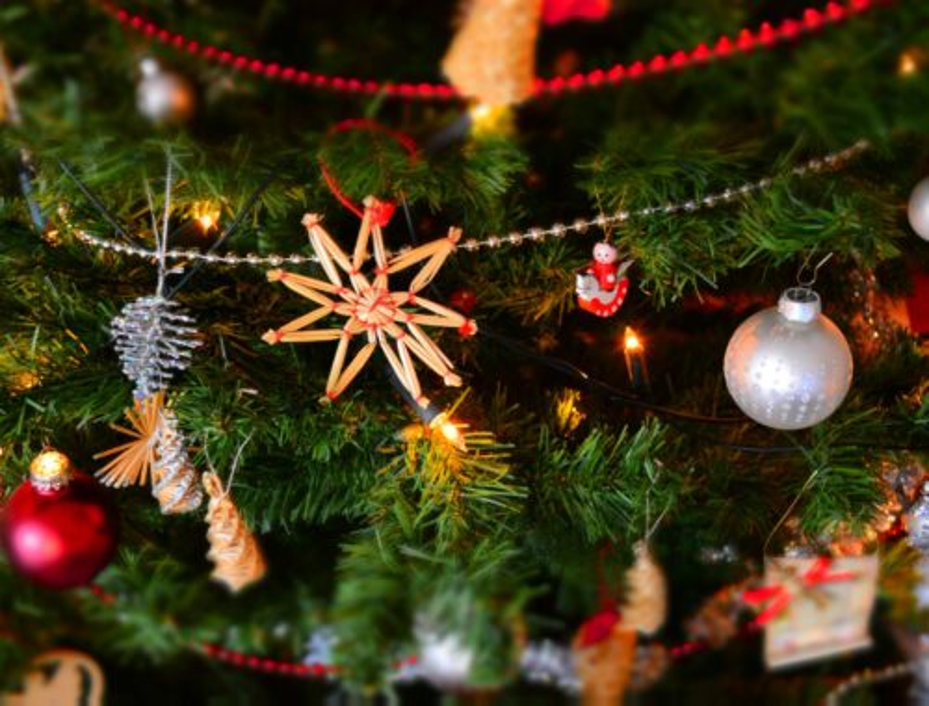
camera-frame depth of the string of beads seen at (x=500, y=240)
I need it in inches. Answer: I'd estimate 26.3 inches.
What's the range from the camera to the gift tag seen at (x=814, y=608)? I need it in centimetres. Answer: The depth is 64.3 centimetres.
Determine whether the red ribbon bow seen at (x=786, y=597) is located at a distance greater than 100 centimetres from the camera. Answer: No.
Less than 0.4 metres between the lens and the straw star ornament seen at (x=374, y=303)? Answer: No.
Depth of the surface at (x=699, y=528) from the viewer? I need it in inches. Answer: The surface at (x=699, y=528) sits about 28.7 inches away.
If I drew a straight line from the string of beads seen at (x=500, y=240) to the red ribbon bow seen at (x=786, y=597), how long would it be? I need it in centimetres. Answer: Looks like 21.3 centimetres.
